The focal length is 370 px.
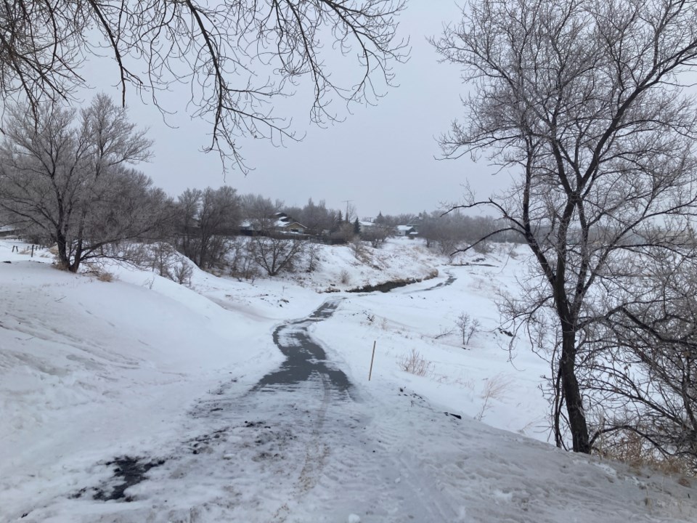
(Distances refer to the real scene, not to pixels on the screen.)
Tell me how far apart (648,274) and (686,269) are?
0.45 metres

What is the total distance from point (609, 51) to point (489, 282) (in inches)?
1880

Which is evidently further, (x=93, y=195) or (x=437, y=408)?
(x=93, y=195)

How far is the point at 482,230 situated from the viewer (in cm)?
861

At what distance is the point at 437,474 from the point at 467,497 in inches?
19.0

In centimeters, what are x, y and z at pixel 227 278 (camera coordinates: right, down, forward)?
(-1407, 199, 4356)

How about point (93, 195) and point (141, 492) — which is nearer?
point (141, 492)

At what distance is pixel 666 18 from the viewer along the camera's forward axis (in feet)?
17.7

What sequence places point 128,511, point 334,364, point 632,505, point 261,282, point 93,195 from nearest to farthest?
point 128,511 < point 632,505 < point 334,364 < point 93,195 < point 261,282

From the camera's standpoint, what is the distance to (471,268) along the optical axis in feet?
214

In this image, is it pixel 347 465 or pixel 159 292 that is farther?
pixel 159 292

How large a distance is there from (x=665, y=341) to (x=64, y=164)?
17834 millimetres

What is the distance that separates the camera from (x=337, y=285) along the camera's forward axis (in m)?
47.0

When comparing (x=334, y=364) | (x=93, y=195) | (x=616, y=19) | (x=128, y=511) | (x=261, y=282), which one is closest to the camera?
(x=128, y=511)

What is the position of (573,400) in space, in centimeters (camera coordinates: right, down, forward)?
(371, 230, 618)

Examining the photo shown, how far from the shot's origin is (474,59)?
6.79m

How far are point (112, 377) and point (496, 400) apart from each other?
921cm

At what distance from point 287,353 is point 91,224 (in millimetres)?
8956

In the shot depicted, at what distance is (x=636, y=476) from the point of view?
414cm

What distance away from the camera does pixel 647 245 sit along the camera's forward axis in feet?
18.7

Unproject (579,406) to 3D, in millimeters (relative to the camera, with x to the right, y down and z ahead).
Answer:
(3774, 2364, 6109)

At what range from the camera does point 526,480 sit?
3.71 meters

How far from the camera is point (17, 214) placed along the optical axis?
13.6m
